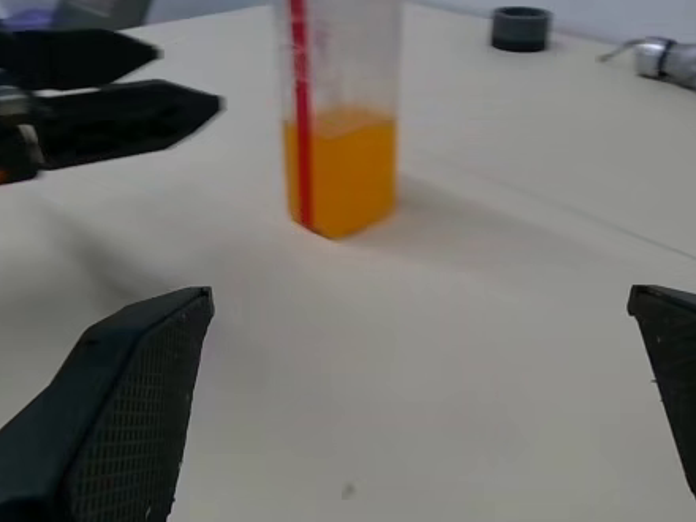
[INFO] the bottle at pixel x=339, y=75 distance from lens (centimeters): 31.2
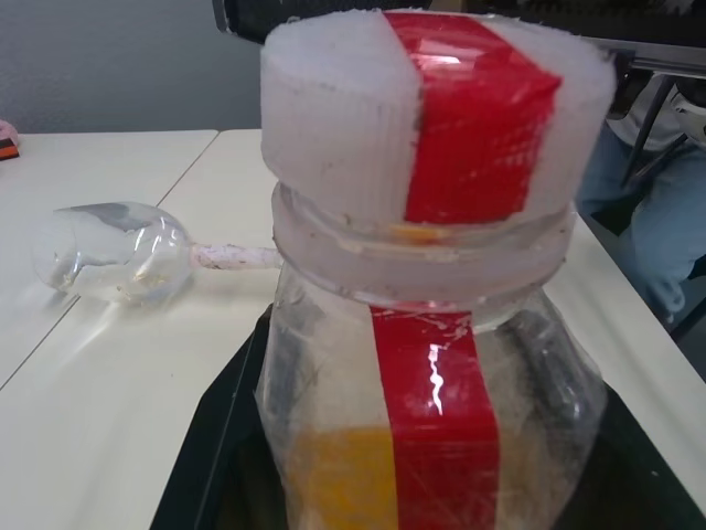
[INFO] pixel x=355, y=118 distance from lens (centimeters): 6.8
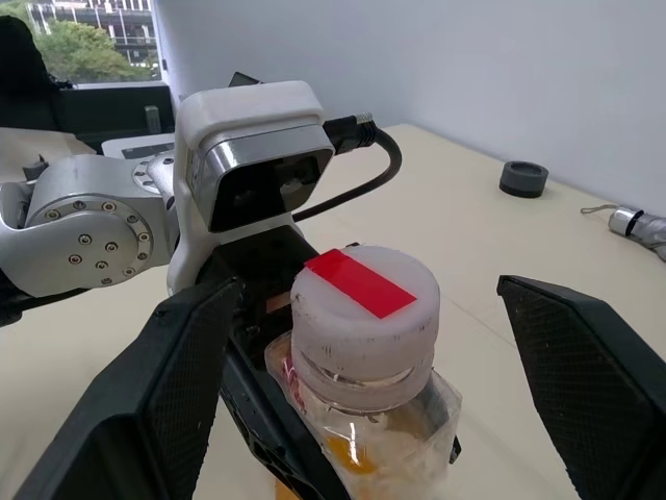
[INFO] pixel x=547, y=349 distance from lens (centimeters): 8.3
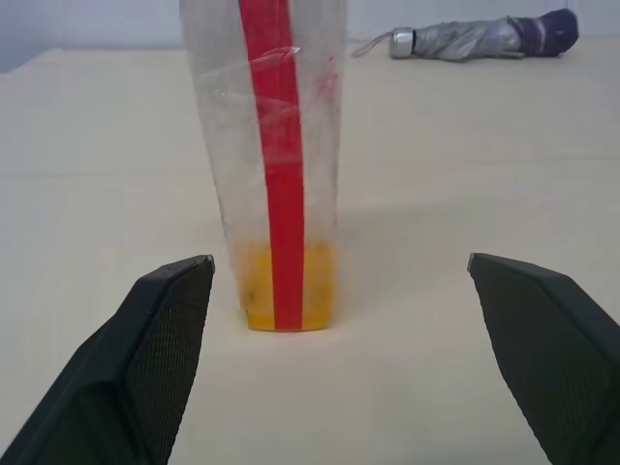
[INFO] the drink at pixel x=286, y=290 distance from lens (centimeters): 15.8
